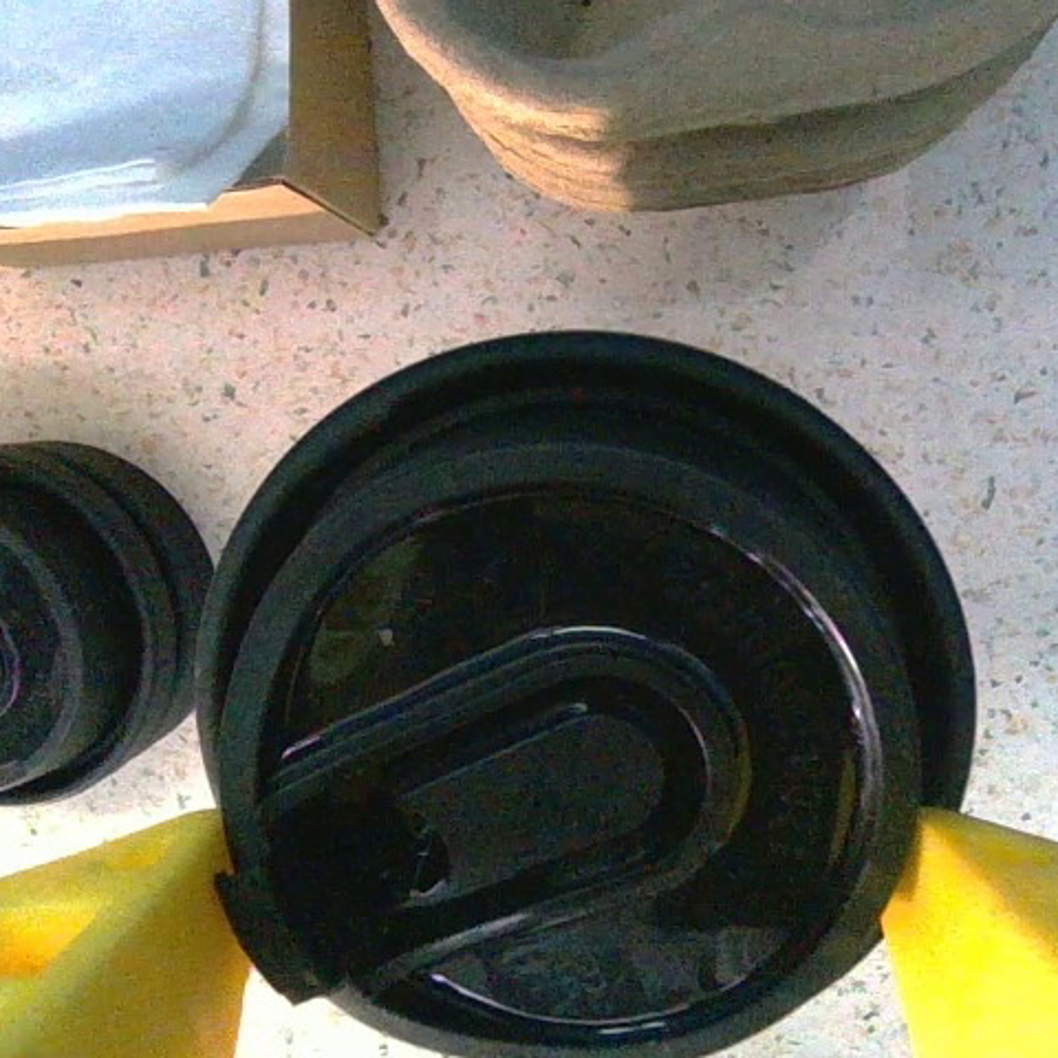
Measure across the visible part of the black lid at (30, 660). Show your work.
Actual size ≈ 8.7 cm
Edges: (30, 446), (30, 801)
Size in pixels = 801 − 446 = 355 px
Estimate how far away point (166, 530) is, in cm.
21.6
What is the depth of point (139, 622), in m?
0.201
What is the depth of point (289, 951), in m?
0.087
